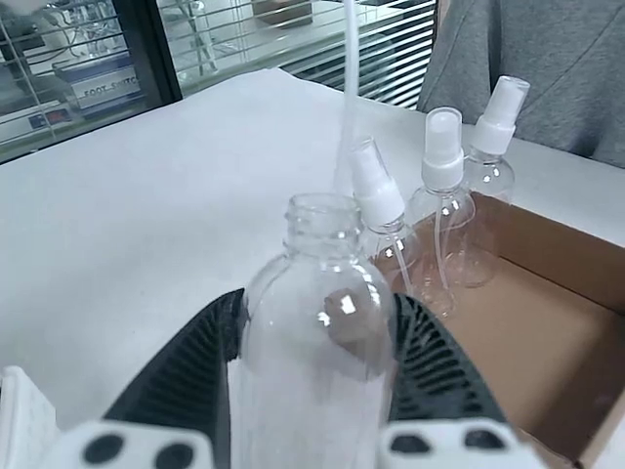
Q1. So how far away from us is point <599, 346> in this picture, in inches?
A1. 11.3 in

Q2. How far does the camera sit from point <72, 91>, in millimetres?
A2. 761 mm

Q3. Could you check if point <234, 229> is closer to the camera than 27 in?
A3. yes

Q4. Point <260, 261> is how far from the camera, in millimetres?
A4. 391 mm

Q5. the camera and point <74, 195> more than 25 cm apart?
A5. yes

